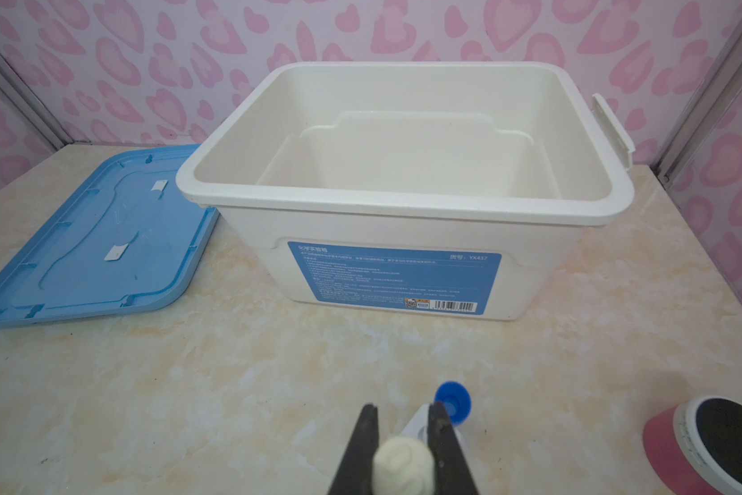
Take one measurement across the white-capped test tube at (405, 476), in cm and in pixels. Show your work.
Actual size ≈ 1.4 cm
Edges: (372, 476), (434, 476)
Size in the image = 434 − 372 = 62 px
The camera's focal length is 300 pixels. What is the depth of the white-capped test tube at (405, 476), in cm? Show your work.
Distance = focal length × actual size / size in the image = 300 × 1.4 / 62 = 6.8 cm
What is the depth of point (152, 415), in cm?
28.4
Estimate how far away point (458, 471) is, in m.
0.067
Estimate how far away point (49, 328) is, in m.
0.347
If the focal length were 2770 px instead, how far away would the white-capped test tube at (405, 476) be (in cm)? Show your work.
Distance = focal length × actual size / size in the image = 2770 × 1.4 / 62 = 62.5 cm
